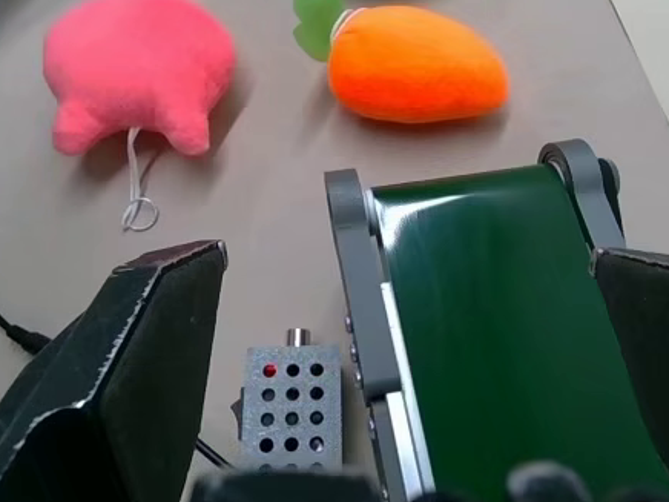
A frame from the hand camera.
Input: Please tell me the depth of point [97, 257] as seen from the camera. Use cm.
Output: 29.5cm
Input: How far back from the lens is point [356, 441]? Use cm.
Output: 24.8cm
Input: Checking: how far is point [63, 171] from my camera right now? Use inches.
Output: 12.5in
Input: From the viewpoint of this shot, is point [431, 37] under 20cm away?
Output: Nope
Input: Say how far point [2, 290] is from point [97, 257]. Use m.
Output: 0.045m
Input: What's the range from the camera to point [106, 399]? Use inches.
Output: 2.4in
